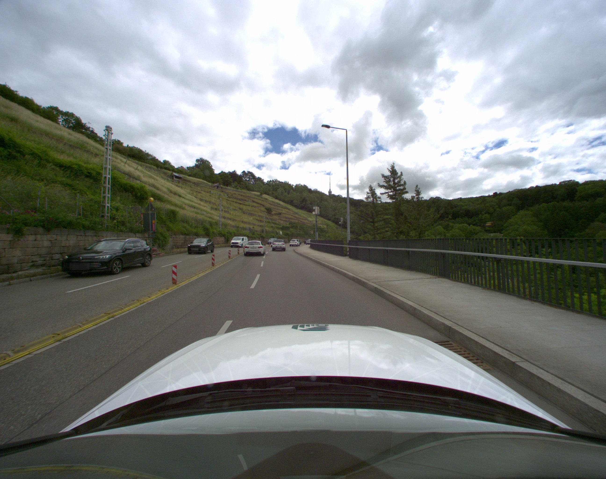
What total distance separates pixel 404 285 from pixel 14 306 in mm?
10142

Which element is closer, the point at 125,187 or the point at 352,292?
the point at 352,292

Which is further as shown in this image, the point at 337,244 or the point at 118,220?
the point at 337,244

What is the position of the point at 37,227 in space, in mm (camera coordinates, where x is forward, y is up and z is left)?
(9623, 429, 11455)

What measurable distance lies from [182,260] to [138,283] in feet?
28.8

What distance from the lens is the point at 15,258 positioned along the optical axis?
29.0 feet

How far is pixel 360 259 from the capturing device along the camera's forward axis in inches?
578

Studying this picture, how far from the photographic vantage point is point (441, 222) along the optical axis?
16597 mm

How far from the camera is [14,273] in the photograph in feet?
28.5

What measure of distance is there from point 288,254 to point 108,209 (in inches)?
567

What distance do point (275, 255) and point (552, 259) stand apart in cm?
1988

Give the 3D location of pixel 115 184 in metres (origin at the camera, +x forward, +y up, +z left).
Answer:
(20.82, 4.85, 17.63)

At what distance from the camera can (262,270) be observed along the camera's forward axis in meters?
11.6

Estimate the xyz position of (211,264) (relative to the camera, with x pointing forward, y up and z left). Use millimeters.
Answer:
(14114, -1625, 5952)

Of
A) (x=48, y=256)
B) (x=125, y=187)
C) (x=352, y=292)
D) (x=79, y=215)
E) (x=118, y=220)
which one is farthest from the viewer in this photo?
(x=125, y=187)

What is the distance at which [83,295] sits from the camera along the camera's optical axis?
668cm

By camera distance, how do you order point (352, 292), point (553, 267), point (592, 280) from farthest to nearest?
1. point (352, 292)
2. point (553, 267)
3. point (592, 280)

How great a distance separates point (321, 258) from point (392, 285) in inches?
387

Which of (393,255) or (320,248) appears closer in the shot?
(393,255)

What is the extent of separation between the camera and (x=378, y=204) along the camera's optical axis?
3117cm

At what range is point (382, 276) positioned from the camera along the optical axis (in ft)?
26.3

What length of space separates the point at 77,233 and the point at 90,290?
6.81 m

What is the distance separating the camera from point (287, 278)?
8991 millimetres
